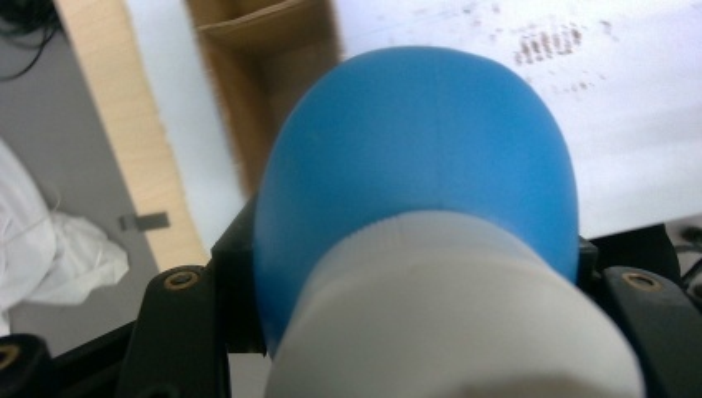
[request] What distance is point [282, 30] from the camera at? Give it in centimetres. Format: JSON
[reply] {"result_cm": 30.1}
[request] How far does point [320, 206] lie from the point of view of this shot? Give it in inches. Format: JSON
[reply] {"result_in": 3.1}
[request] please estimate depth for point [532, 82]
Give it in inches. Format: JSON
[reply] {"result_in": 16.1}
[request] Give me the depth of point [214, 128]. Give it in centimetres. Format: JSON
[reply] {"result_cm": 42.9}
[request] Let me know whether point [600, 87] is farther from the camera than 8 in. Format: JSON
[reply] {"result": true}
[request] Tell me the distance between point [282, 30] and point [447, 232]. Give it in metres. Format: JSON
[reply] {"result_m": 0.288}
